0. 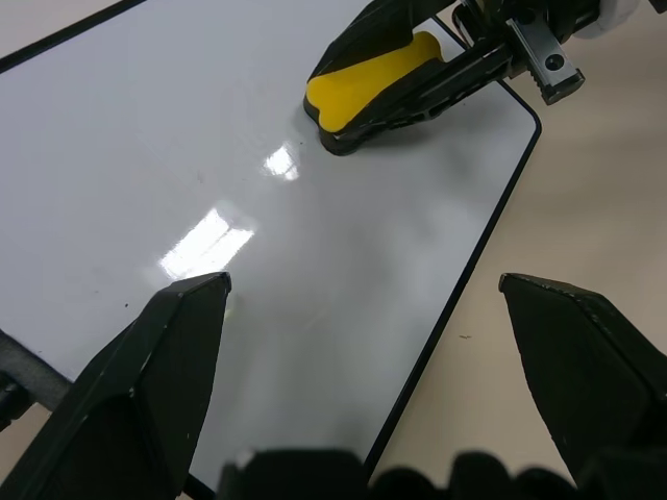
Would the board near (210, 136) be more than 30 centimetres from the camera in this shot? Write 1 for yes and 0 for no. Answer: 0
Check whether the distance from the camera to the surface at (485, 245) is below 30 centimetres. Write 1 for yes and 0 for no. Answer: 1
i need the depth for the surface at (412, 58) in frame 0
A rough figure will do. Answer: approximately 17 centimetres
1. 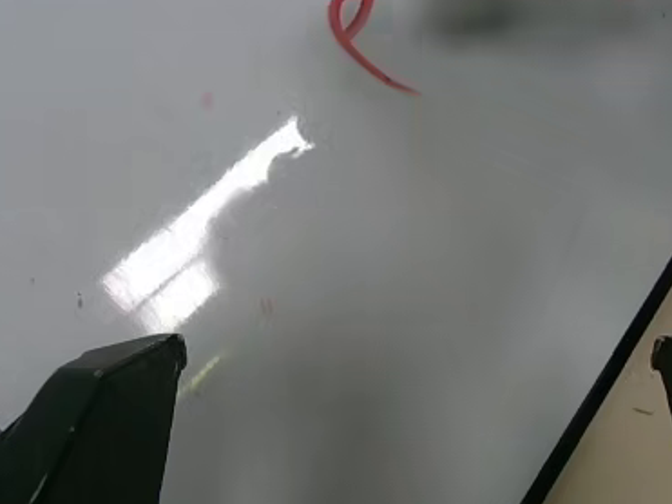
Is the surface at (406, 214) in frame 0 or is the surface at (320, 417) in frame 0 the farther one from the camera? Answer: the surface at (406, 214) in frame 0
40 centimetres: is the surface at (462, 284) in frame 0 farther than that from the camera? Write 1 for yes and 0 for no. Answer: 0
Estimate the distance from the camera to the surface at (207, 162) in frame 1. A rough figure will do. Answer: approximately 16 centimetres
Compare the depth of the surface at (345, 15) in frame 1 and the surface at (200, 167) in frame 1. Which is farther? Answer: the surface at (345, 15) in frame 1
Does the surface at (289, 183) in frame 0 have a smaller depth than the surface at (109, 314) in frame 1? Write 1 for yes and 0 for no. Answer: 0
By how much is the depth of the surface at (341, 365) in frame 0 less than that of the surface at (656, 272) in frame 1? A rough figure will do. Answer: 5 centimetres
